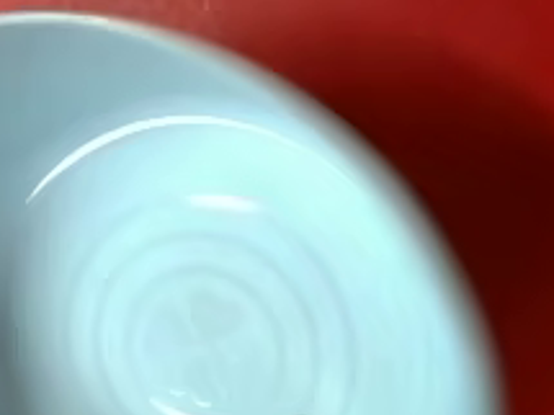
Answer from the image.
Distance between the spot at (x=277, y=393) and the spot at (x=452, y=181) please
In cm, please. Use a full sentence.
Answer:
As the crow flies, the spot at (x=277, y=393) to the spot at (x=452, y=181) is 4.9 centimetres.
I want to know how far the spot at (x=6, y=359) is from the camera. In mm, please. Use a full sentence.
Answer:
The spot at (x=6, y=359) sits 161 millimetres from the camera.
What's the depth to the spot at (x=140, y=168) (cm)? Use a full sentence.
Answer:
The spot at (x=140, y=168) has a depth from the camera of 15.2 centimetres.
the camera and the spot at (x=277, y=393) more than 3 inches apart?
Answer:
Yep.
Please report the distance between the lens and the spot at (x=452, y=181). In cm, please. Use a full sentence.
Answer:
From the viewpoint of this photo, the spot at (x=452, y=181) is 14.9 centimetres away.
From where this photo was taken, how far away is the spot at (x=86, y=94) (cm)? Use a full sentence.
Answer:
In this image, the depth of the spot at (x=86, y=94) is roughly 14.5 centimetres.
